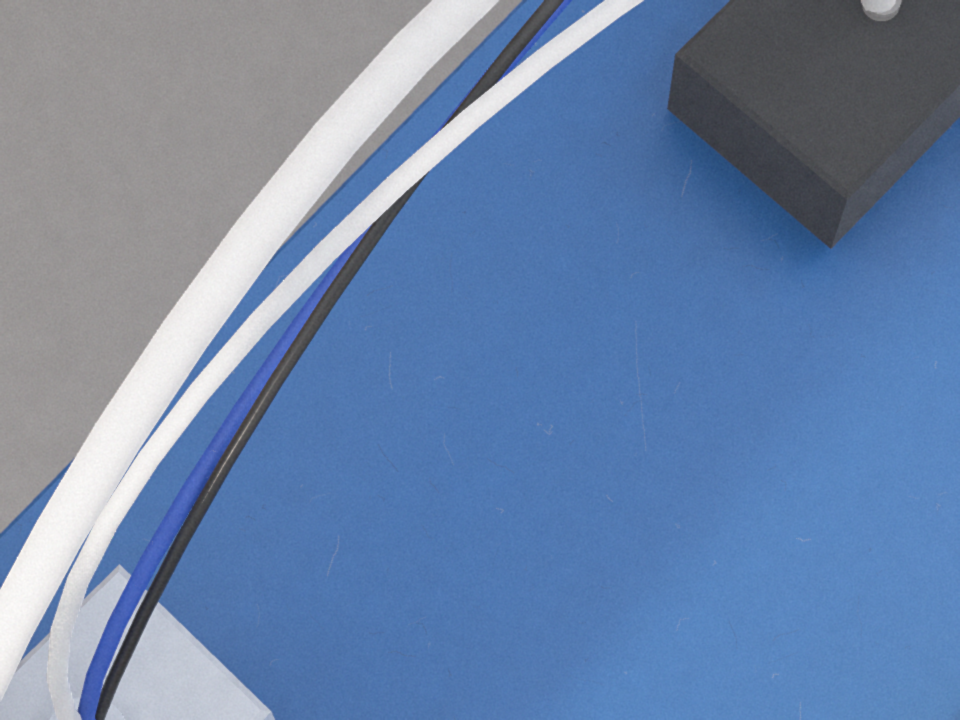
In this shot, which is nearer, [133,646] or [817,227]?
[133,646]

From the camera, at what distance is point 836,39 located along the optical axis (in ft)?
2.955

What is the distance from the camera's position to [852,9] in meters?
0.904

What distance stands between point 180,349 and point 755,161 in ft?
1.183

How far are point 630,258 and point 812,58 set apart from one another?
0.316 feet

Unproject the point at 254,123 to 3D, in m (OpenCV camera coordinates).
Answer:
(-0.159, -0.167, 1.843)

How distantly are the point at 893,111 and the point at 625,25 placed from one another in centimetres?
11.7

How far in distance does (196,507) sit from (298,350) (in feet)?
0.186

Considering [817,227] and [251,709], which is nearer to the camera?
[251,709]

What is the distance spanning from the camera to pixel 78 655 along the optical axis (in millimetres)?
780

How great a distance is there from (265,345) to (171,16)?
0.990 m

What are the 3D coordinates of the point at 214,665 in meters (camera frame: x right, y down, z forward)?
(-0.079, 0.091, 0.779)

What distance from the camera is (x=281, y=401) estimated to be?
3.000ft

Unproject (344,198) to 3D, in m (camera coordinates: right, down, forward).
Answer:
(-0.049, -0.058, 0.938)

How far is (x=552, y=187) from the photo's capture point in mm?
939

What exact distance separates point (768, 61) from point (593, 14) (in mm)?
241

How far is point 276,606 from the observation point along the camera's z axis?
89.1 centimetres

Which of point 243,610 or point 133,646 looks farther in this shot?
point 243,610

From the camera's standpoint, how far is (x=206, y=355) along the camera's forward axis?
0.920 meters

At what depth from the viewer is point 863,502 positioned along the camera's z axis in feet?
2.956

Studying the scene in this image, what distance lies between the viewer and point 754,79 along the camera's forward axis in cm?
89.6
